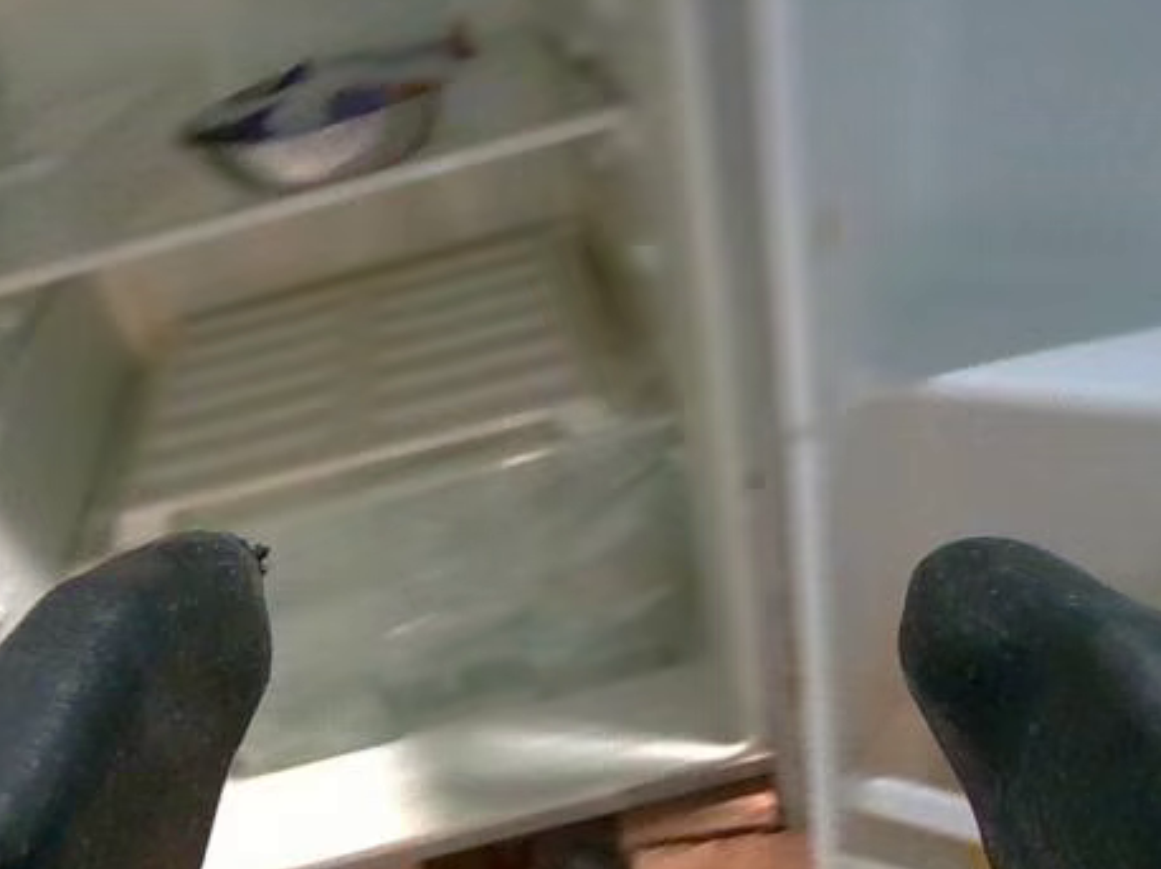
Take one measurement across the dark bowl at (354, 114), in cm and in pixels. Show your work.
True size ≈ 12.6 cm
Edge pixels: (196, 149), (443, 95)
Size in the image = √((443 - 196)² + (149 - 95)²) = 253 px
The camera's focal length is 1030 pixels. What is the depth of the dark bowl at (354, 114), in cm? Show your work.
Depth = focal length · true size / size in the image = 1030 · 12.6 / 253 = 51.3 cm
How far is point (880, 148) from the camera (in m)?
0.31
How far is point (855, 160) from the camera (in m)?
0.31
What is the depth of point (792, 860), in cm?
69.0
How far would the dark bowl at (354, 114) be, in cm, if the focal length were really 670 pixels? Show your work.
Depth = focal length · true size / size in the image = 670 · 12.6 / 253 = 33.4 cm
